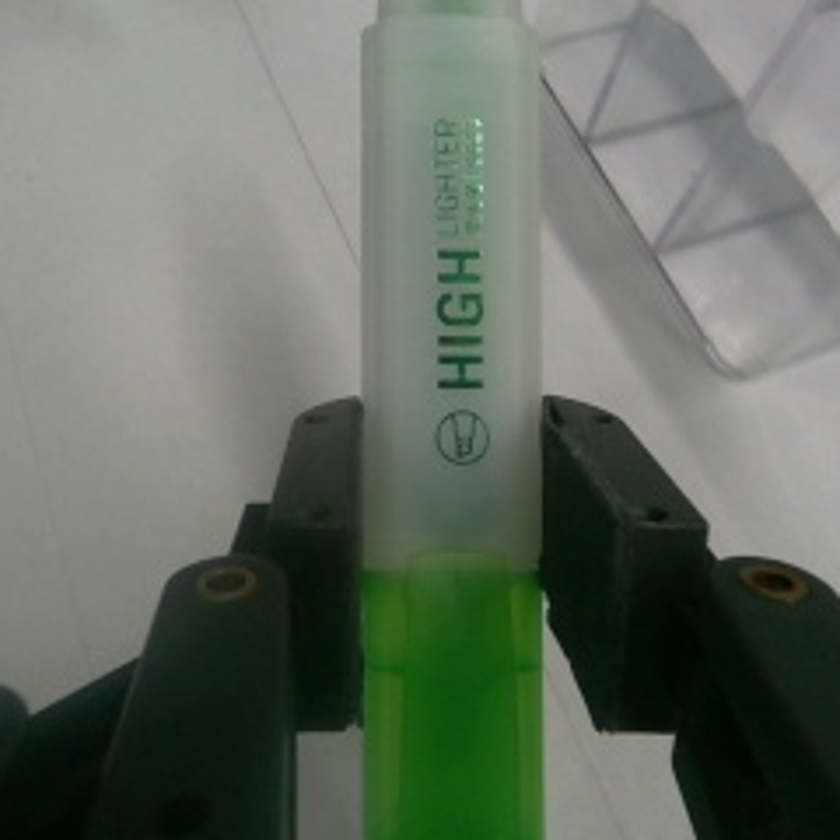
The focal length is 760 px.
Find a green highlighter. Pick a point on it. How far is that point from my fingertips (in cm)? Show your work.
Where the fingertips would meet: at (443, 463), depth ≈ 11.2 cm
Green highlighter: at (453, 743), depth ≈ 8.0 cm
Forward = object depth - fingertip depth = 8.0 - 11.2 = -3.2 cm
Right of the fingertips ≈ -0.1 cm
Down from the fingertips ≈ 2.8 cm
Straight-line distance = √(forward² + right² + down²) = √((-3.2)² + (-0.1)² + 2.8²) = 4.3 cm
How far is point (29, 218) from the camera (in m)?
0.208
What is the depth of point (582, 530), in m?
0.079
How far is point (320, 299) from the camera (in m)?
0.202
